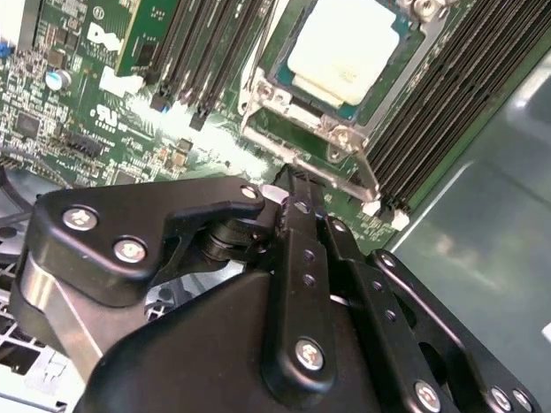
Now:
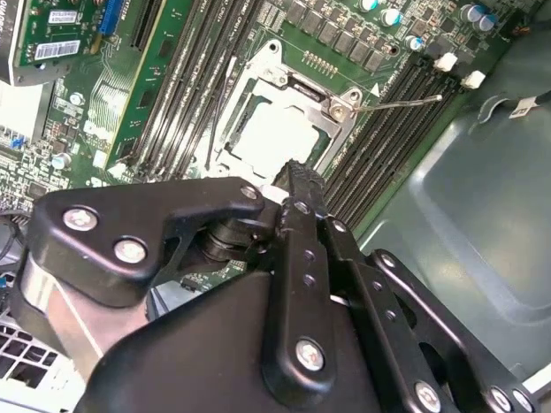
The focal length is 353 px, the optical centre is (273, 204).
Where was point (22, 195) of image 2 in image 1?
[9, 130]
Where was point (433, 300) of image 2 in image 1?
on the gripper
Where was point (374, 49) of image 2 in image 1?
out of view
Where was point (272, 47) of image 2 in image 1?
out of view
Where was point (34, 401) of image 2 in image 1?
[26, 392]
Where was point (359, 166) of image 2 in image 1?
[443, 89]
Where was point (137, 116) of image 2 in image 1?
[161, 4]
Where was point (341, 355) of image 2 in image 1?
on the gripper
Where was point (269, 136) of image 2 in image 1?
[333, 41]
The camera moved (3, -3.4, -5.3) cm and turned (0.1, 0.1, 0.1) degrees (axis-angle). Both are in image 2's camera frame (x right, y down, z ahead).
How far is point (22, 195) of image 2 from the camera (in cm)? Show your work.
Match in image 1: (9, 130)
Lens distortion: small
Without the rotation = (9, 130) rotated by (-0.1, -0.1, -0.1) degrees = (8, 131)
Parallax in y = 131 − 195 = -64 px
Pixels from centre = 131 − 204 = -73 px
Depth = (focal length × move down − pixels from centre × move ahead) / parallax = (353 × (-3.4) − (-73) × (-5.3)) / (-64) = (-1200.2 − 386.9) / (-64) = -1587.1 / (-64) = 24.8 cm
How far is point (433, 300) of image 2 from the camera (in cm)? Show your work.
Match in image 1: it moves with the camera, so can't triangulate
Estimated depth ≈ 10.9 cm
